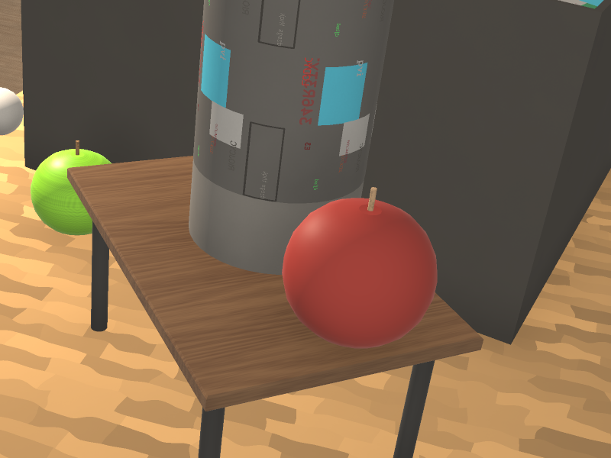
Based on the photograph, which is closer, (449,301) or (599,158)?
(449,301)

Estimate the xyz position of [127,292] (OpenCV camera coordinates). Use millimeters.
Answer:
(-115, 41, 619)

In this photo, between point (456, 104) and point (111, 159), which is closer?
point (456, 104)

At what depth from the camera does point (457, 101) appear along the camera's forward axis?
57.0 centimetres

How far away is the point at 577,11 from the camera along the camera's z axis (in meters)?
0.52

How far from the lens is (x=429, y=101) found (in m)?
0.58

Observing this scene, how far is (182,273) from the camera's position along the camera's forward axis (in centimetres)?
46.1

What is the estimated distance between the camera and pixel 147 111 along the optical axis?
679 millimetres

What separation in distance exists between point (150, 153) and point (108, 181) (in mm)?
160

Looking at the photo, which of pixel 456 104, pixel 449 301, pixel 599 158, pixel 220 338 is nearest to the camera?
pixel 220 338

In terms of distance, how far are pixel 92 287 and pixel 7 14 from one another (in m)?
2.70

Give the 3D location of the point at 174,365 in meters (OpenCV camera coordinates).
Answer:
(-0.076, 0.080, 0.559)

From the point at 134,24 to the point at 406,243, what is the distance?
13.29 inches

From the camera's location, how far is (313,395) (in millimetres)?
550

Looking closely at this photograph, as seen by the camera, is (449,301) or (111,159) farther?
(111,159)

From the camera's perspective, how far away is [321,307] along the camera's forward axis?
0.40 metres

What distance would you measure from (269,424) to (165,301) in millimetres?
121

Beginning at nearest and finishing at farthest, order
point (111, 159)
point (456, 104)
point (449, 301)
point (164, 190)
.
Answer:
point (164, 190), point (456, 104), point (449, 301), point (111, 159)

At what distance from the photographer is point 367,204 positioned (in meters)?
0.41

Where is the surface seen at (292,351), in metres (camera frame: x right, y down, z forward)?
(-0.005, 0.053, 0.417)

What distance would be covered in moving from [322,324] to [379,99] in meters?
0.23

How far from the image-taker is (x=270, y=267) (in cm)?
46.8

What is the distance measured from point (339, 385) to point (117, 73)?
279 millimetres
